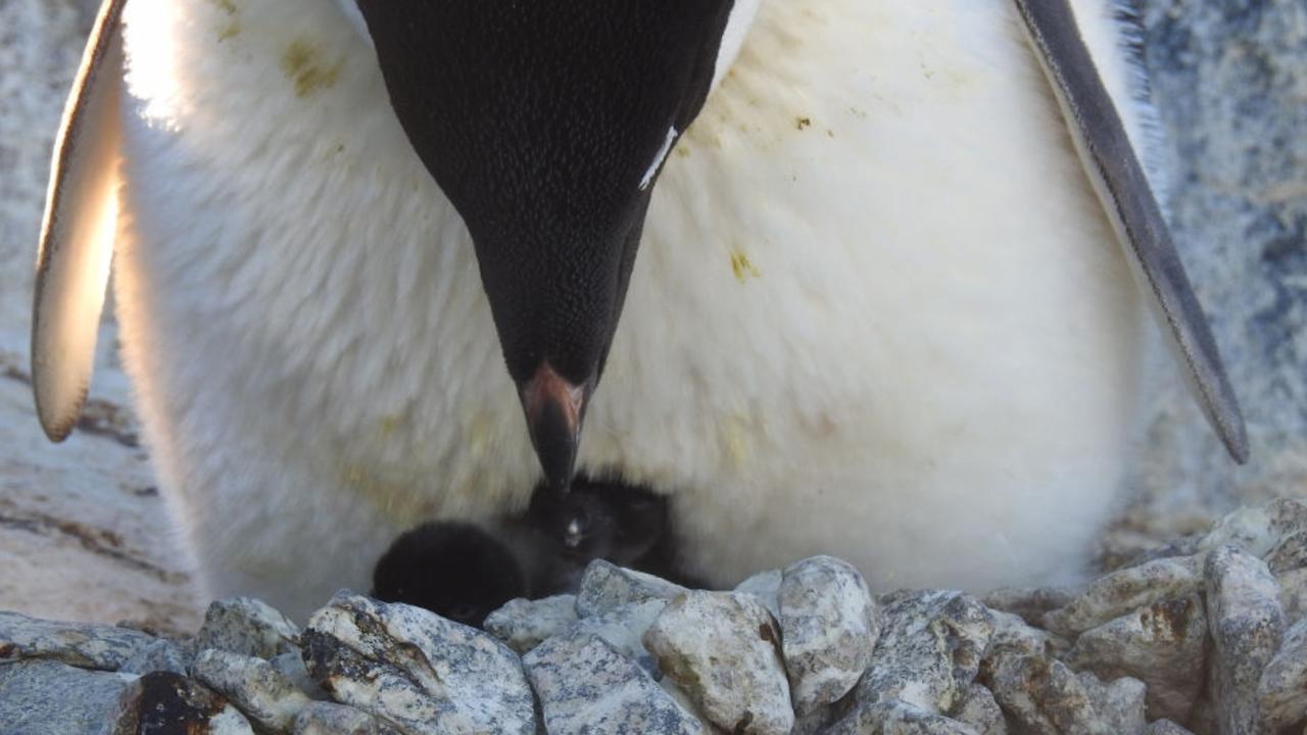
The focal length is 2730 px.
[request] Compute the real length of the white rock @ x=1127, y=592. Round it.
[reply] Roughly 2 inches.
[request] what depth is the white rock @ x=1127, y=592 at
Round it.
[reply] Somewhere near 37 inches.
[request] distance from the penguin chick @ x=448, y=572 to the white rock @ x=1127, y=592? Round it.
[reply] My estimate is 11 inches.
